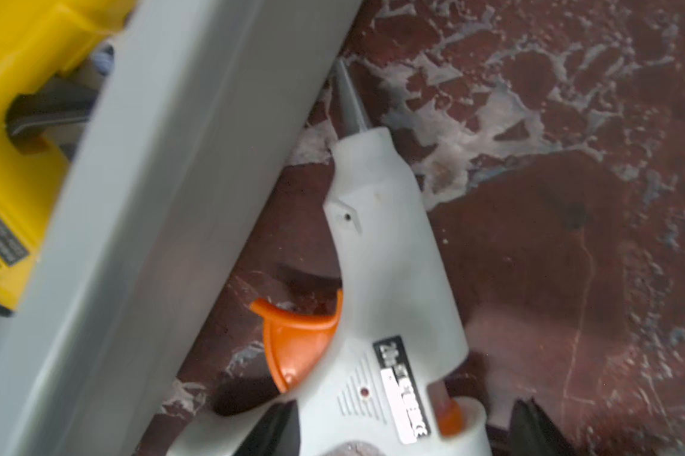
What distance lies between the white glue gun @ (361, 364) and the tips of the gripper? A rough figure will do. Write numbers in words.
three centimetres
